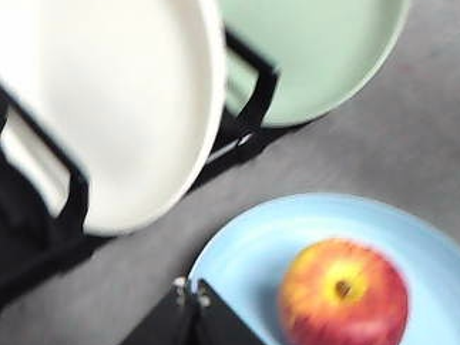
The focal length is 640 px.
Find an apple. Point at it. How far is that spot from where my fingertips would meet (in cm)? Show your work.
Where the fingertips would meet: pixel (191, 301), depth ≈ 13.3 cm
Apple: pixel (341, 305), depth ≈ 34.5 cm
Ahead = object depth - fingertip depth = 34.5 - 13.3 = 21.2 cm
Right of the fingertips ≈ 8.0 cm
Down from the fingertips ≈ 4.5 cm
Distance = √(ahead² + right² + down²) = √(21.2² + 8.0² + 4.5²) = 23.1 cm
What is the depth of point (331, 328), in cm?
34.2
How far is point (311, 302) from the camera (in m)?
0.349
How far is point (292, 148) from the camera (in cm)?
50.5
